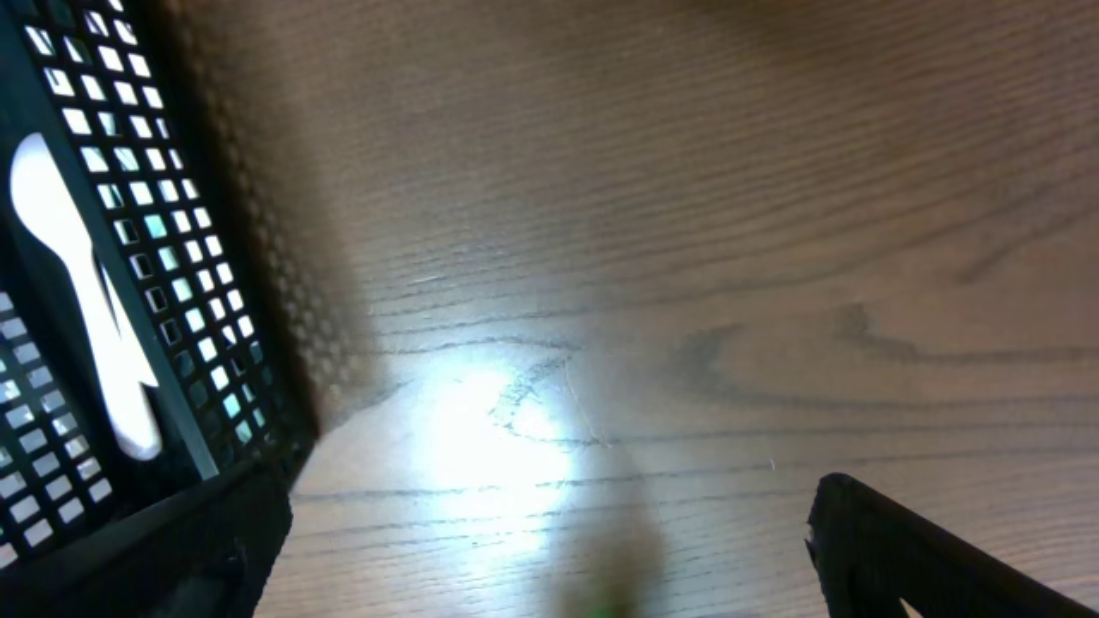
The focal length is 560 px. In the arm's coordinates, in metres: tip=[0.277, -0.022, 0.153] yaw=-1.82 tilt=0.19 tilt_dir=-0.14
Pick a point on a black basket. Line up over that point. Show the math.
Black basket: at (90, 83)
Spot straight below the gripper: (554, 294)
Offset right in the image ≈ -0.156 m
Offset up in the image ≈ 0.085 m
Image right, in the arm's axes = (cos(yaw), sin(yaw)) = (cos(-1.82), sin(-1.82)) = (-0.247, -0.969)
Image up, in the arm's axes = (-sin(yaw), cos(yaw)) = (0.969, -0.247)
Move = offset right × image right + offset up × image up = -0.156 × (-0.247, -0.969) + 0.085 × (0.969, -0.247) = (0.121, 0.130) m
Goal = tip + move = (0.277, -0.022) + (0.121, 0.130) = (0.398, 0.108) m
Length of the move = √(0.121² + 0.130²) = 0.178 m
Lined up before the move (within 0.02 m)? 0.178 ≥ 0.02, so no
